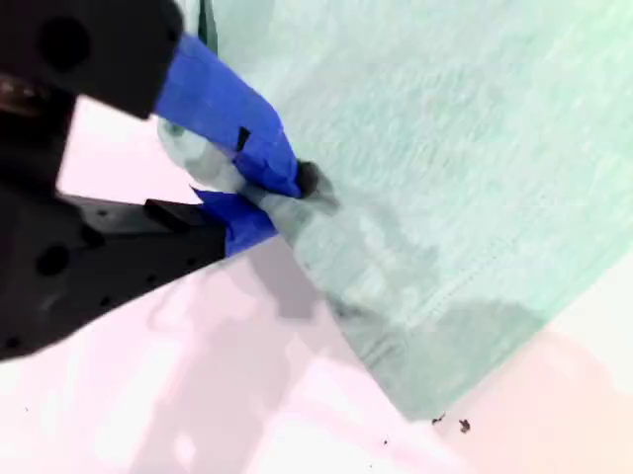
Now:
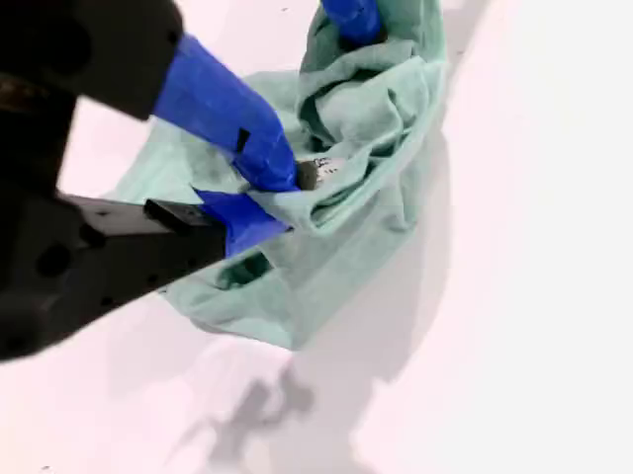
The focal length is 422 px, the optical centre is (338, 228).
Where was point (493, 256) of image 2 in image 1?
out of view
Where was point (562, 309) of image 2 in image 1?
out of view
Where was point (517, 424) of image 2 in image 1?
out of view
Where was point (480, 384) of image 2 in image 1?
out of view
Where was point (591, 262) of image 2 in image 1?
out of view
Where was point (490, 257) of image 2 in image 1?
out of view
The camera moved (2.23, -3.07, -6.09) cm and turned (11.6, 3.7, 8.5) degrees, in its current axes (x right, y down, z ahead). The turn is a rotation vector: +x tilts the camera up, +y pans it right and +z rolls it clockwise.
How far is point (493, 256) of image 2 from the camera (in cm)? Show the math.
Match in image 1: out of view, so can't triangulate
Estimated depth ≈ 15.9 cm
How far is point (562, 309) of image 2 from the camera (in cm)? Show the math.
Match in image 1: out of view, so can't triangulate
Estimated depth ≈ 14.4 cm
